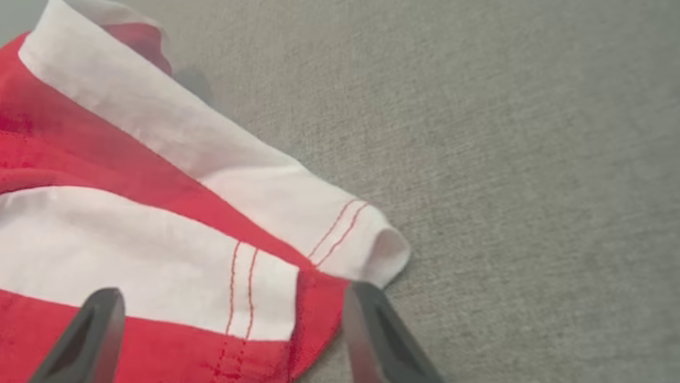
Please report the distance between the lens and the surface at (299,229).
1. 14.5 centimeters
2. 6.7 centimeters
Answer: 1
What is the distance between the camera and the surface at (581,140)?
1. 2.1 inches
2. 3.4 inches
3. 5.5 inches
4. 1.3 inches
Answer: 3
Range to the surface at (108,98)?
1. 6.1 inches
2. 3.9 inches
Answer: 1
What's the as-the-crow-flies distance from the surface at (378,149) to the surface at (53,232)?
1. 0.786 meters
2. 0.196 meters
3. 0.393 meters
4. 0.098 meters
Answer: 4
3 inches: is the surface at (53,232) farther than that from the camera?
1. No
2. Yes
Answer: 2
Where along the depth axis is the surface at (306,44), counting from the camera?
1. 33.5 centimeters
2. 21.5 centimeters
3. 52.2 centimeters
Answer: 2
